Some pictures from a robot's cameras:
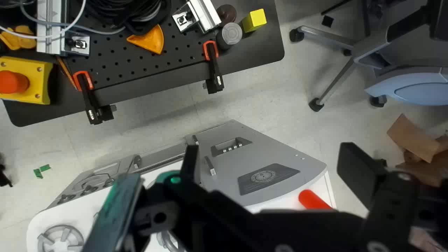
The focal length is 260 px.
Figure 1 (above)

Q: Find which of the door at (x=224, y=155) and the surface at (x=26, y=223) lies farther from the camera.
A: surface at (x=26, y=223)
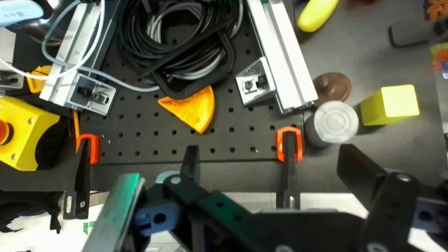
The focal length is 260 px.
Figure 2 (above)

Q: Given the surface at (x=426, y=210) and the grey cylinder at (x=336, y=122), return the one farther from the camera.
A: grey cylinder at (x=336, y=122)
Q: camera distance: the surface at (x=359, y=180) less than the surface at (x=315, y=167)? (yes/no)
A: Yes
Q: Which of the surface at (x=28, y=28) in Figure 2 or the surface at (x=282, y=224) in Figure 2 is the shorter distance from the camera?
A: surface at (x=282, y=224) in Figure 2
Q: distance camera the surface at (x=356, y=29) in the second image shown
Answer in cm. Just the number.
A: 32.4
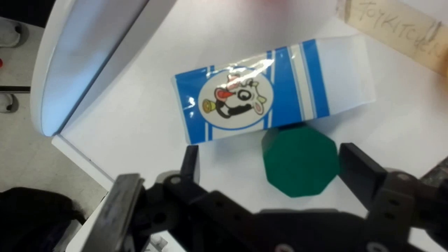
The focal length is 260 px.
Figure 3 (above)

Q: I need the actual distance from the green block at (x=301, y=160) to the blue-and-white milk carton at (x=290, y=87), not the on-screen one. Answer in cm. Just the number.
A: 3.9
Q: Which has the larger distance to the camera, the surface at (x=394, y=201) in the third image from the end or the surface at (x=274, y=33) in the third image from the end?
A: surface at (x=274, y=33) in the third image from the end
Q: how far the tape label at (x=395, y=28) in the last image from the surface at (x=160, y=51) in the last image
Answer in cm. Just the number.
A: 14.9
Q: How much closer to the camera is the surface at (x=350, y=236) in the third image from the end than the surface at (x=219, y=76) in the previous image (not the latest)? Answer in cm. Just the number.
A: 22.2
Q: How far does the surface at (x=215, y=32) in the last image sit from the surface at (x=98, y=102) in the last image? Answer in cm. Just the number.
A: 10.0
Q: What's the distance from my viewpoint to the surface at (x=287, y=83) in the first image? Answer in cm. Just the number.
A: 134.9
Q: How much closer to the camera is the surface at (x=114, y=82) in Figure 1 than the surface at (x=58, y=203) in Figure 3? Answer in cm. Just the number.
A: 59.4
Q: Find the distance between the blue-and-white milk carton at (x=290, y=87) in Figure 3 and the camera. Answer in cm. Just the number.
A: 12.8
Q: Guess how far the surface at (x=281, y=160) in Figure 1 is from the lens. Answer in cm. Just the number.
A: 60.6
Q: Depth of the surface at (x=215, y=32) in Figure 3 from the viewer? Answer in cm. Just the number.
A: 17.2
